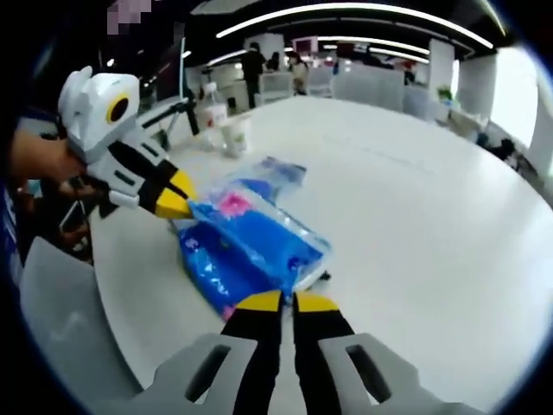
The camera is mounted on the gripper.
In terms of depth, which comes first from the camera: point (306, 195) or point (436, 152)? Going with point (306, 195).
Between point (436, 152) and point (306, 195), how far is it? Roughly 44.8 cm in a straight line.
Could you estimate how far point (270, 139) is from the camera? 44.7 cm from the camera.
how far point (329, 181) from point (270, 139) They're about 23.2 cm apart.
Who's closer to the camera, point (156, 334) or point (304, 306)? Point (304, 306), by the look of it.
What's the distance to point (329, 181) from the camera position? It's 29.6 cm away.
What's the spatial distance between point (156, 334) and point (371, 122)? Straight line: 74.7 cm.
